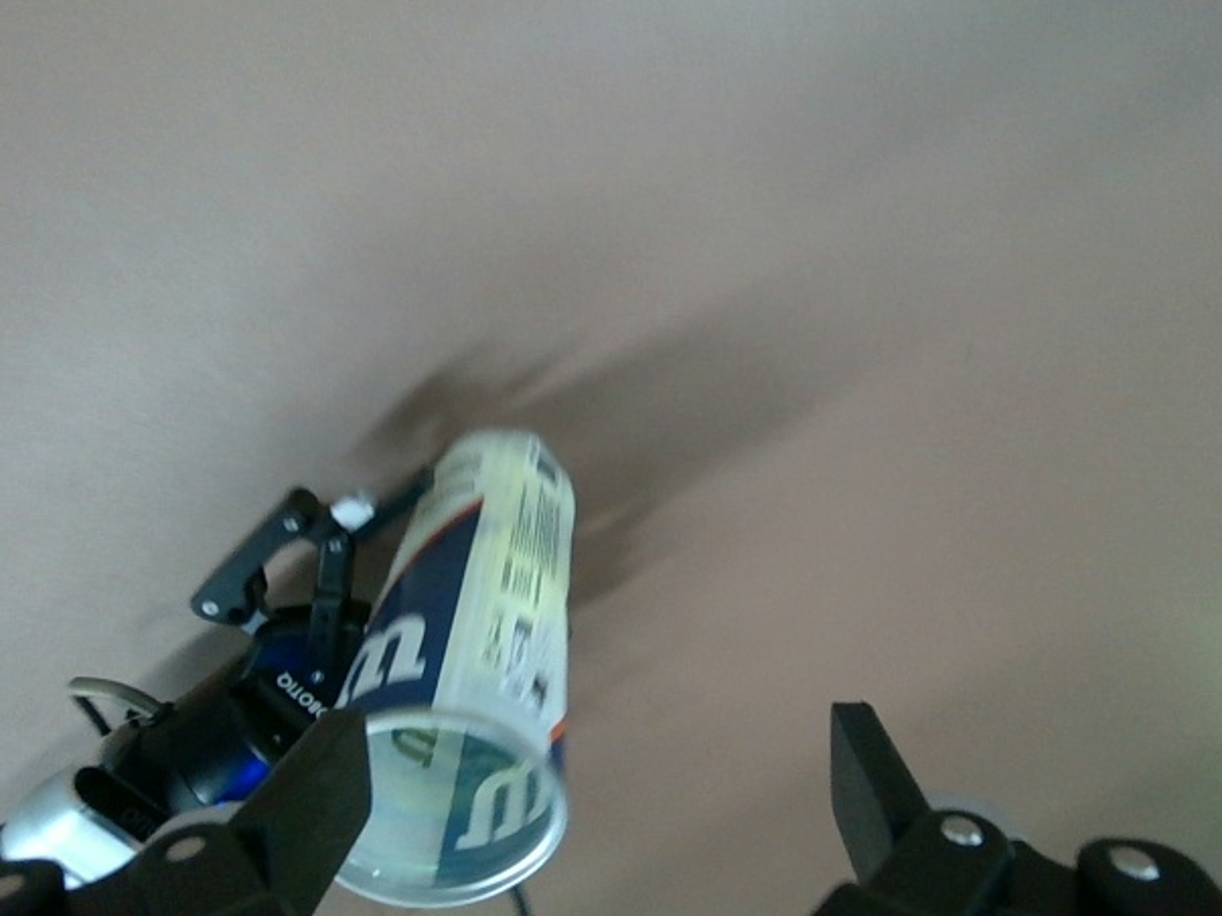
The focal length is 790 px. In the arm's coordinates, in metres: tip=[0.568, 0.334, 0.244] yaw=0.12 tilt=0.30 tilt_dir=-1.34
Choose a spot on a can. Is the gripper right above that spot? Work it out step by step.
Can: at (477, 653)
Spot straight below the gripper: (607, 357)
Error right in the picture: about -0.038 m
Error up in the picture: about -0.031 m
Picture right, in the arm's axes = (cos(yaw), sin(yaw)) = (cos(0.12), sin(0.12)) = (0.993, 0.120)
Picture up, in the arm's axes = (-sin(yaw), cos(yaw)) = (-0.120, 0.993)
Move = error right * picture right + error up * picture up = -0.038 * (0.993, 0.120) + (-0.031) * (-0.120, 0.993) = (-0.034, -0.035) m
Goal = tip + move = (0.568, 0.334) + (-0.034, -0.035) = (0.534, 0.299) m
Length of the move = sqrt((-0.034)^2 + (-0.035)^2) = 0.049 m
Lined up (within 0.02 m)? 0.049 >= 0.02, so no
